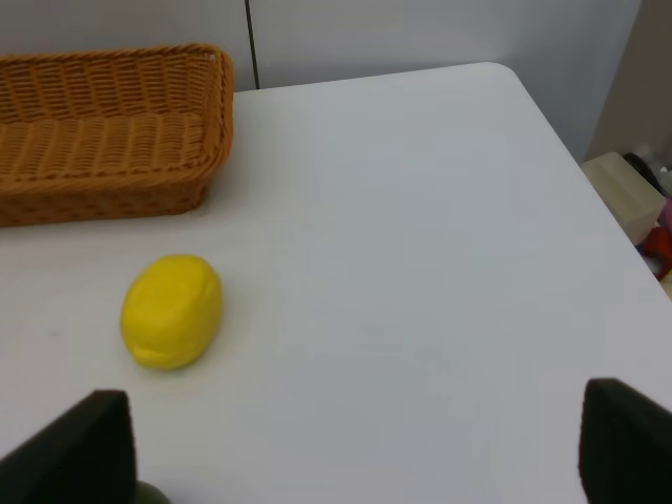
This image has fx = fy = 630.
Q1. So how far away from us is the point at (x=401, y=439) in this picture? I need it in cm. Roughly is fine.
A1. Approximately 39 centimetres.

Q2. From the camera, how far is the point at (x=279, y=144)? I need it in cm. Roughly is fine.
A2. Approximately 61 centimetres.

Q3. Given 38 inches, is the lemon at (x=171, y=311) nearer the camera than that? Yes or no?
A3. Yes.

